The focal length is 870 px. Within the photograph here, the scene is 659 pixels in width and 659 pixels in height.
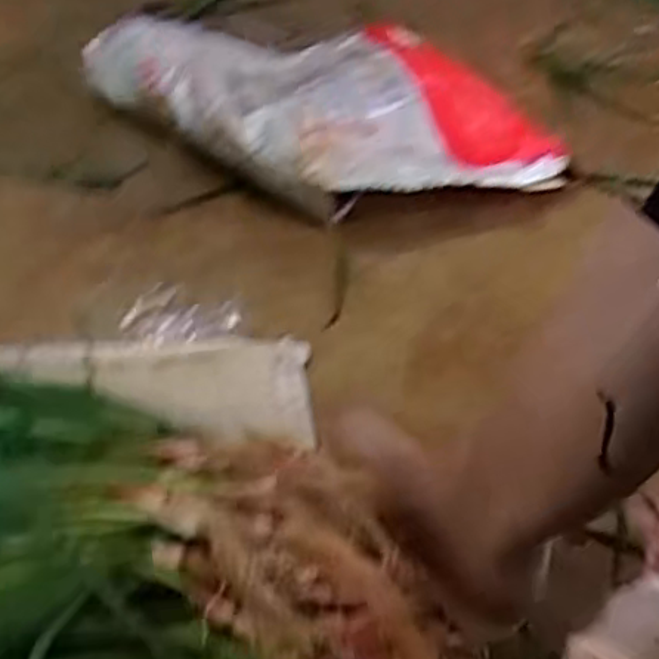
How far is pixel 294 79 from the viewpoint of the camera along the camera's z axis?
4.229ft

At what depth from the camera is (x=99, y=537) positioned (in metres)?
0.548

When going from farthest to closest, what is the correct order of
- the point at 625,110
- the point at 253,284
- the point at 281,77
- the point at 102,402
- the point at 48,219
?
the point at 625,110
the point at 281,77
the point at 48,219
the point at 253,284
the point at 102,402

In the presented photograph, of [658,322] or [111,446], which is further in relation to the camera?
[111,446]

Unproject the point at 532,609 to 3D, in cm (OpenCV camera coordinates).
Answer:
(15.6, 21.5, 65.0)

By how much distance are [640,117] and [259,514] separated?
3.775 feet

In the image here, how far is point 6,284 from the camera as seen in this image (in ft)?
3.494

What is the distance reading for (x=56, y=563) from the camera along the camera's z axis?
1.723 ft

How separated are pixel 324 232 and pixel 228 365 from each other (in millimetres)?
309

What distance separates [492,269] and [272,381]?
1.137 feet

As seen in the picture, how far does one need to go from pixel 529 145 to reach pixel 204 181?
44.6cm

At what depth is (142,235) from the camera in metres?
1.094

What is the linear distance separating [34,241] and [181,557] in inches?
27.01

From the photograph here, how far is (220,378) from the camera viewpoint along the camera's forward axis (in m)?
0.878

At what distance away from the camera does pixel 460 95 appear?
1.307m

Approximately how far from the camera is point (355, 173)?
42.38 inches

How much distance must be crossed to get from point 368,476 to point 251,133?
0.631 m

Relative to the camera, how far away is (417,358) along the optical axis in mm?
947

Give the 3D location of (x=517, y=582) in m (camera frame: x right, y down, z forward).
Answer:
(0.148, 0.198, 0.664)

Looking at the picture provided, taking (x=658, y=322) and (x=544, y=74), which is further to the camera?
(x=544, y=74)

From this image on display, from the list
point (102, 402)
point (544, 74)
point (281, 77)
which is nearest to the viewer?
point (102, 402)

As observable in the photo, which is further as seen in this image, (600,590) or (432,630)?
(600,590)

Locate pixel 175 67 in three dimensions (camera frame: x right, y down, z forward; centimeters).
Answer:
(-21.2, -36.3, 125.4)
